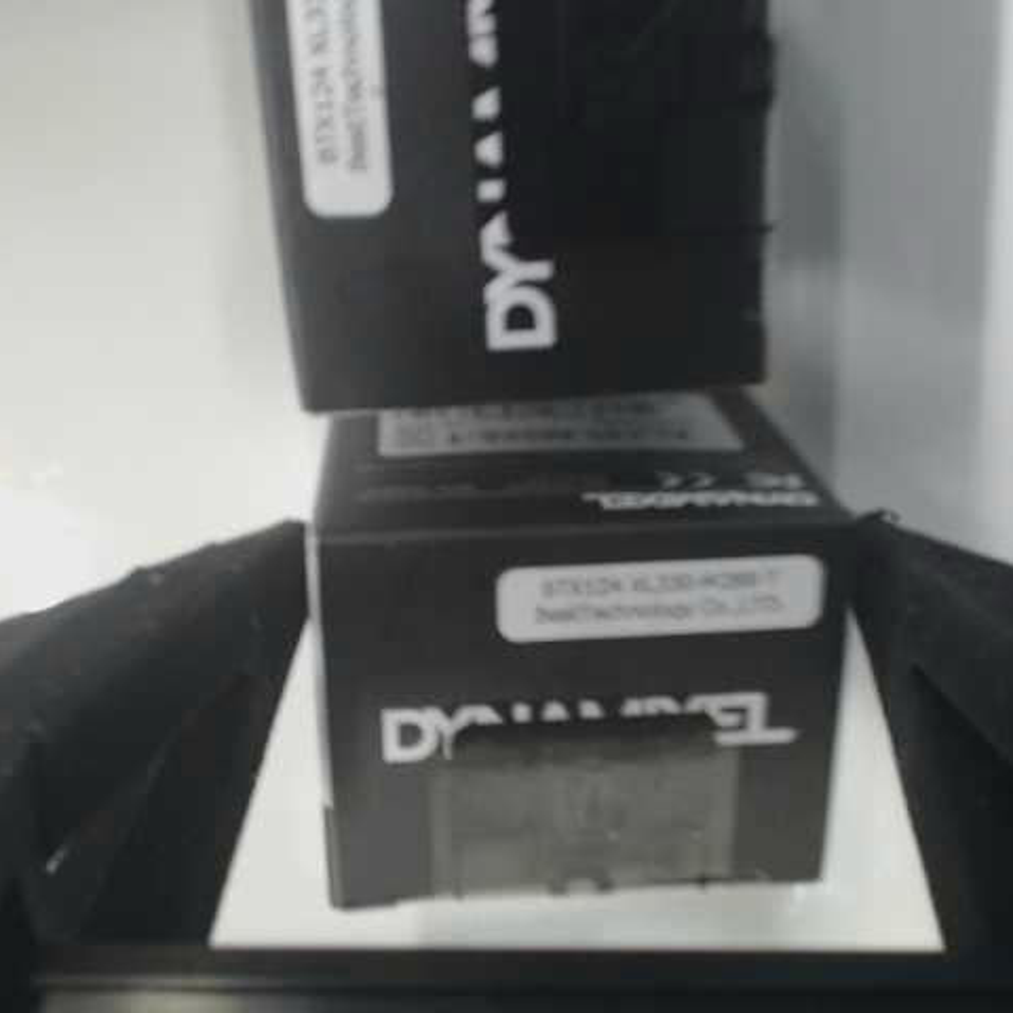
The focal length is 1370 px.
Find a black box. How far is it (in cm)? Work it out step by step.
Position in the image: (518, 184)
Edge pixels: (277, 205), (762, 205)
Size in the image = 762 - 277 = 485 px
Actual size ≈ 4.8 cm
Distance = focal length × actual size / size in the image = 1370 × 4.8 / 485 = 13.6 cm
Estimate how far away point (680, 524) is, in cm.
12.9
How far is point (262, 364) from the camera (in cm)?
19.4
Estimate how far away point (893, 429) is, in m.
0.198
